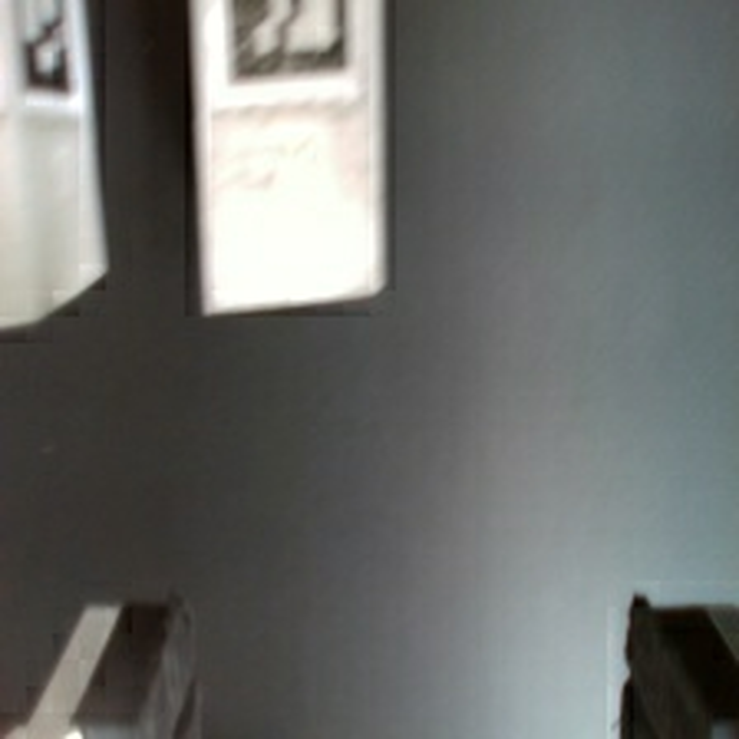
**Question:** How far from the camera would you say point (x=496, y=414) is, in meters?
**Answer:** That's 0.133 meters.

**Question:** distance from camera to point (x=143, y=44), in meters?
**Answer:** 0.112 meters, roughly.

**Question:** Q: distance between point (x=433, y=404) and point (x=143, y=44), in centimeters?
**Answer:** About 8.0 centimeters apart.

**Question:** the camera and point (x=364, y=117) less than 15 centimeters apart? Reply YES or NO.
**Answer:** YES.

